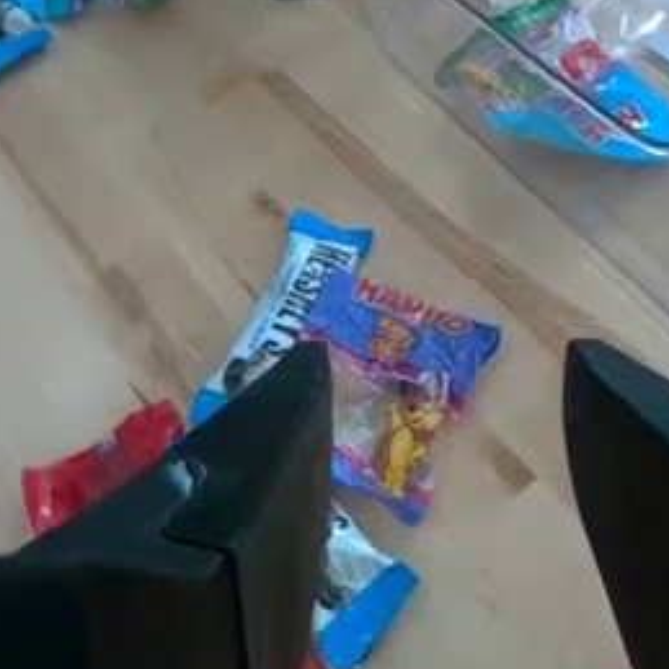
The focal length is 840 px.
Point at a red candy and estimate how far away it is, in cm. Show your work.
Pixel: (63, 484)
Edges: (26, 505), (178, 424)
Apparent span = sqrt((178 - 26)**2 + (505 - 424)**2) = 172 px
Real span ~ 5.7 cm
Distance = focal length * real span / apparent span = 840 * 5.7 / 172 = 27.8 cm
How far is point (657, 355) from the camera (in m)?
0.28
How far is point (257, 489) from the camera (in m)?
0.07
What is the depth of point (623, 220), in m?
0.31
